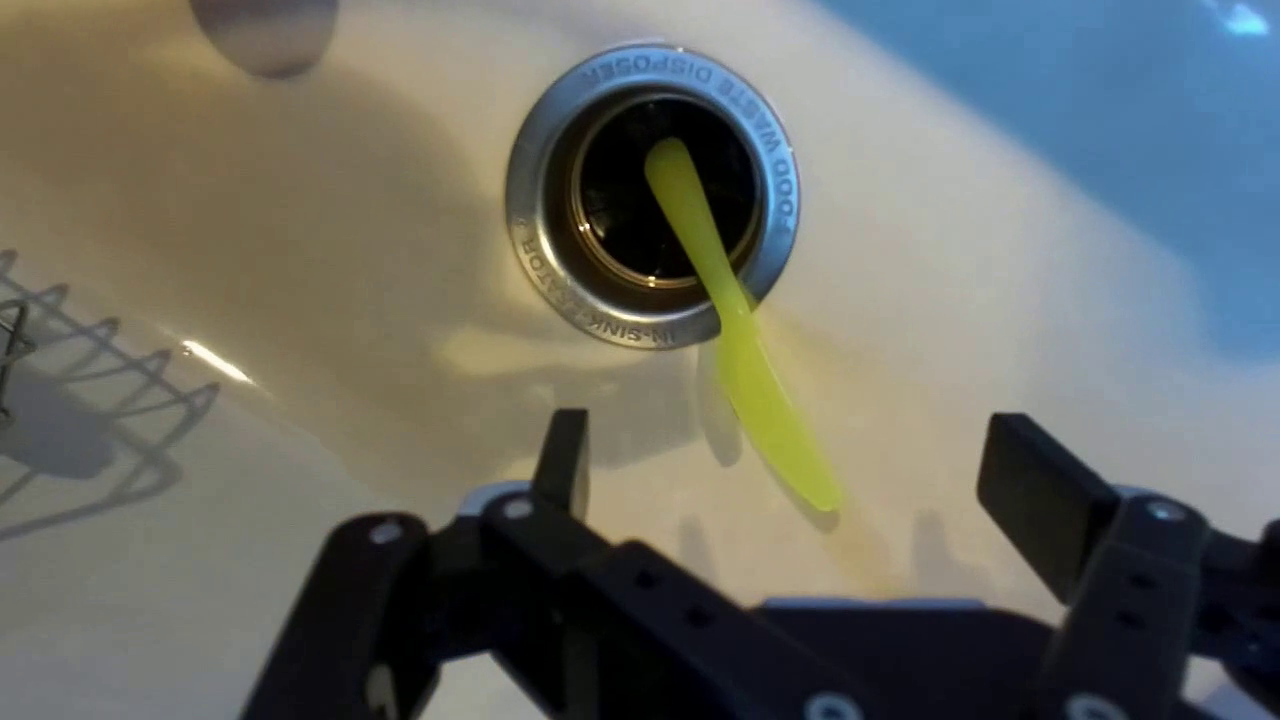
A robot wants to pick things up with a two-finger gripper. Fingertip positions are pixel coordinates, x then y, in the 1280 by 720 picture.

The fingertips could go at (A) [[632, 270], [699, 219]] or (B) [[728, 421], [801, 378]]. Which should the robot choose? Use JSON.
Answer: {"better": "B", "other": "misses"}

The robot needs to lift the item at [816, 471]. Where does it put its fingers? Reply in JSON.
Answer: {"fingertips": [[707, 406], [802, 354]]}

